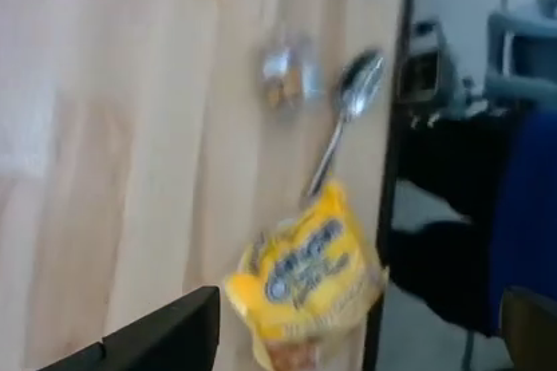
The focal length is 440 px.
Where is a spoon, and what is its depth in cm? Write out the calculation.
Pixel: (358, 85)
Endpoints: (314, 195), (373, 49)
Size in pixels = √((373 − 314)² + (195 − 49)²) = 157 px
True size ≈ 13.7 cm
Distance = focal length × true size ÷ size in pixels = 440 × 13.7 ÷ 157 = 38.4 cm
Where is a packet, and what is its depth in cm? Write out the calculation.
Pixel: (304, 285)
Endpoints: (252, 336), (366, 242)
Size in pixels = √((366 − 252)² + (336 − 242)²) = 148 px
True size ≈ 11.1 cm
Distance = focal length × true size ÷ size in pixels = 440 × 11.1 ÷ 148 = 33.0 cm
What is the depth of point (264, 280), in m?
0.291
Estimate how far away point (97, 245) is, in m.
0.255
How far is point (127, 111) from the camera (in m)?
0.262
